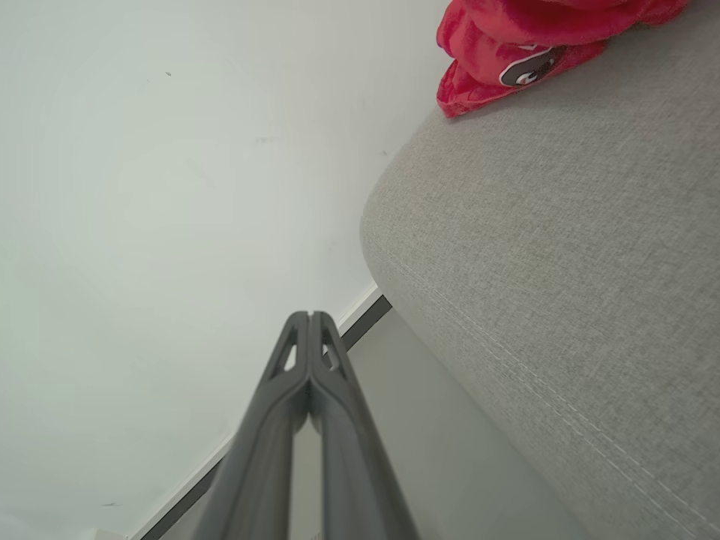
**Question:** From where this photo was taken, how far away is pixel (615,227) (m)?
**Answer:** ~0.193 m

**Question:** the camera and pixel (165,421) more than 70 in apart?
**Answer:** No

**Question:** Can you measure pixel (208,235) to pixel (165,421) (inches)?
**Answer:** ~17.7 in

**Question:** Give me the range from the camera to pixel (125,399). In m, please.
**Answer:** ~0.689 m

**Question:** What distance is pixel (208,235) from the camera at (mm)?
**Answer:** ~627 mm

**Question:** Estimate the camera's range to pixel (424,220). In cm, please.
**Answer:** ~32.5 cm

